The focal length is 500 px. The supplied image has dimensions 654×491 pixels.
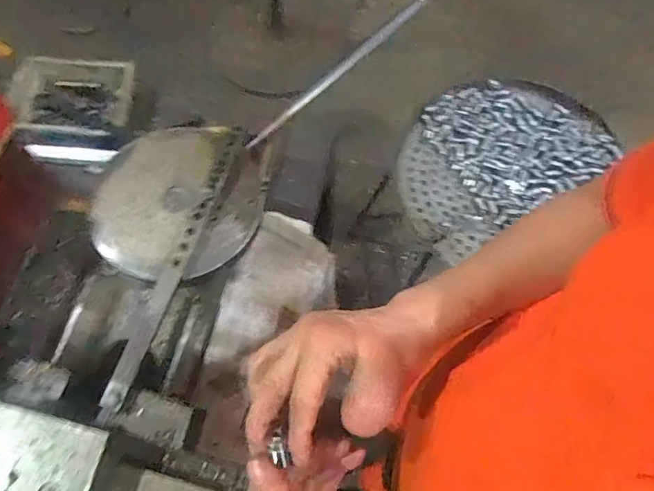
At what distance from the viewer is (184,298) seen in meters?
0.550

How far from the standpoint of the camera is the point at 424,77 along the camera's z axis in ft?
4.755

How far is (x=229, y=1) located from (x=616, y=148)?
1.189 m

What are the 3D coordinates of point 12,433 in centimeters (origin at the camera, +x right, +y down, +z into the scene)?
(-26.5, 15.8, 42.1)

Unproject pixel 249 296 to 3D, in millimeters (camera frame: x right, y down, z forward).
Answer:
(-99, 64, 636)

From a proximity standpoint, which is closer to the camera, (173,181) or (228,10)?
(173,181)

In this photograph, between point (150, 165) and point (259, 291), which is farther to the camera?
point (259, 291)

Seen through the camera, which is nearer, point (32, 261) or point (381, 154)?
point (32, 261)

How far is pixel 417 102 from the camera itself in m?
1.485

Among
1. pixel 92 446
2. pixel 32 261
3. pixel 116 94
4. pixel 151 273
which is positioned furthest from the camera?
pixel 116 94

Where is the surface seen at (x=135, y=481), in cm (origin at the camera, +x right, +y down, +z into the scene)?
(-16.9, 20.8, 44.2)

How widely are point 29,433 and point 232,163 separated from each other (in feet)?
1.076

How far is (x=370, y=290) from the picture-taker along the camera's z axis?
1364 millimetres

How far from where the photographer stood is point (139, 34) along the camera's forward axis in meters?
1.565

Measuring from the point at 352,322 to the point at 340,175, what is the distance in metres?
1.283

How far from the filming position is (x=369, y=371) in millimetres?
295

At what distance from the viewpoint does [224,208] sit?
554 millimetres

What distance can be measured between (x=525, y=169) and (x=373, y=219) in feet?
2.068

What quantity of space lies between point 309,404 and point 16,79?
713 mm

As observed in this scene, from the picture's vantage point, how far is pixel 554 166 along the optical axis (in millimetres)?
846

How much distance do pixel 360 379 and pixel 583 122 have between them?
768mm

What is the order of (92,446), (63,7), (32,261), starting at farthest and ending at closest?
(63,7) → (32,261) → (92,446)

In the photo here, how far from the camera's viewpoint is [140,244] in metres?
0.536
